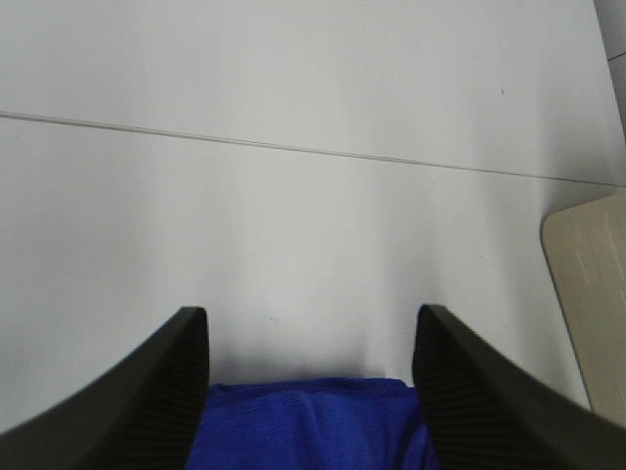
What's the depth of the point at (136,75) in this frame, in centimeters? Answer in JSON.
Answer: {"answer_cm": 31.2}
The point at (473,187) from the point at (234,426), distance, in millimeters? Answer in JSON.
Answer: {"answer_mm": 317}
